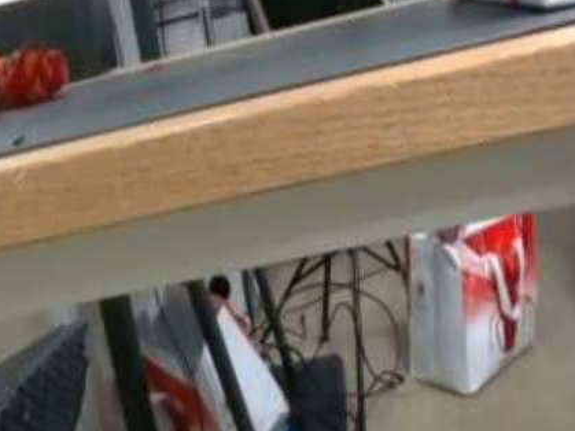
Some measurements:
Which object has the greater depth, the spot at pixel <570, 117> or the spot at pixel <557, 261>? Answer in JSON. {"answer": "spot at pixel <557, 261>"}
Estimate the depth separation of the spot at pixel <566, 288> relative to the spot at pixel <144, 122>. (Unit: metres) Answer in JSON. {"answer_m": 1.67}
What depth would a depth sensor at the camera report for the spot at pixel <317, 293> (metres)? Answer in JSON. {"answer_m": 2.19}
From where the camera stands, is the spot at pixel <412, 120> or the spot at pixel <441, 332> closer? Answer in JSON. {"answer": "spot at pixel <412, 120>"}
